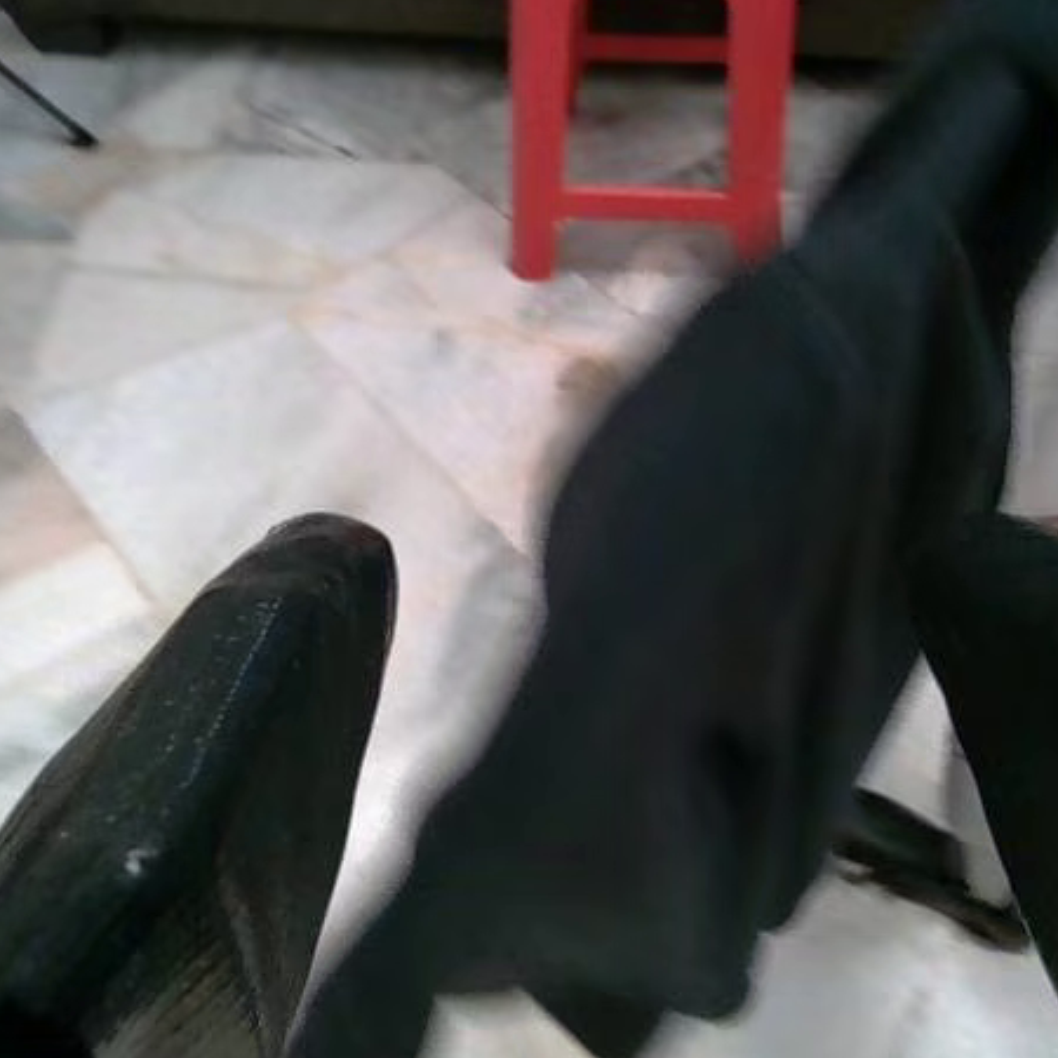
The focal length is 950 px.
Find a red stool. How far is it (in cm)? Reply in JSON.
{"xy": [544, 22], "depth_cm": 98.3}
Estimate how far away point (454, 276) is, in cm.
120.3
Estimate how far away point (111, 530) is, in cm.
101.8
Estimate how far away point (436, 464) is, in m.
1.05
